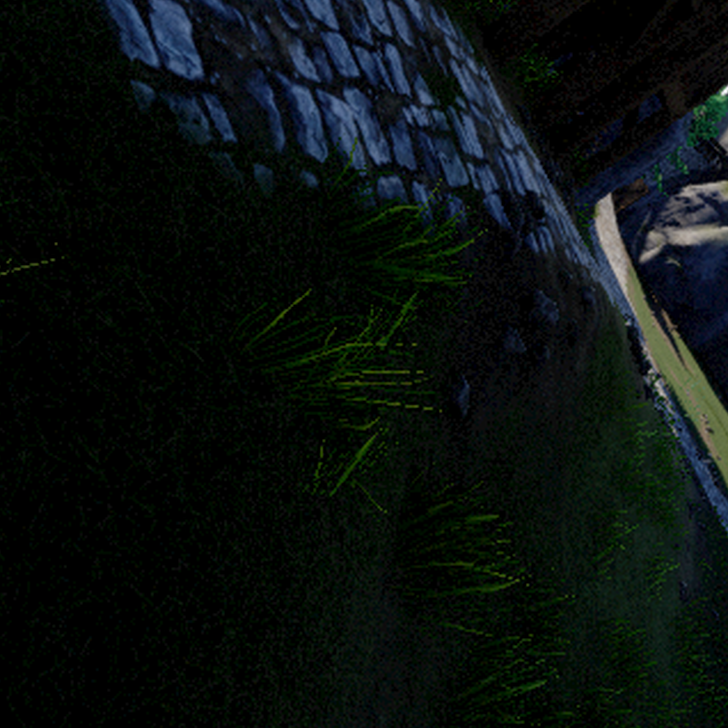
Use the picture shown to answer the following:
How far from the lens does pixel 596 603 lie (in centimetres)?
743

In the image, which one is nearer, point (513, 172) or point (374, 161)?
point (374, 161)

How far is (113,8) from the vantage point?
2.53m

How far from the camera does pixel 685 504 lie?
1591 cm

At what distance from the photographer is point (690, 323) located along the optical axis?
133 feet

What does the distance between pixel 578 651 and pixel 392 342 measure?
4.60 m

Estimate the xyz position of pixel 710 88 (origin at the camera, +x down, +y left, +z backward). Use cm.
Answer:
(-539, -673, -1289)

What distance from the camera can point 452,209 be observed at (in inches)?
175

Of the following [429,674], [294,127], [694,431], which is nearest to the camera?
[294,127]

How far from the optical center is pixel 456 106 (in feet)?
16.4

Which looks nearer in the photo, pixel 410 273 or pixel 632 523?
pixel 410 273

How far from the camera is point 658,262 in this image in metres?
39.8

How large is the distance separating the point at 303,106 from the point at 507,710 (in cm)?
429

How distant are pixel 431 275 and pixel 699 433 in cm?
2649

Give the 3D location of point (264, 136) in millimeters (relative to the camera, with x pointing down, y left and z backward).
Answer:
(-911, 370, -2968)

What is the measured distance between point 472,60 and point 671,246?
126 feet

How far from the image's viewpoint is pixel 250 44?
310 cm

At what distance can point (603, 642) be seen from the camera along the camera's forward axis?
7.57 m

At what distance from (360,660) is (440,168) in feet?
9.09

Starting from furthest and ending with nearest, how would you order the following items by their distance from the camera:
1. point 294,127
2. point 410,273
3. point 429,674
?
point 429,674, point 410,273, point 294,127

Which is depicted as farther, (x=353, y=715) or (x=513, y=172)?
(x=513, y=172)

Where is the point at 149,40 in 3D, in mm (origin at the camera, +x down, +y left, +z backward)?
(-1118, 705, -2618)

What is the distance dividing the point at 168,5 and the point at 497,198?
2.85 meters
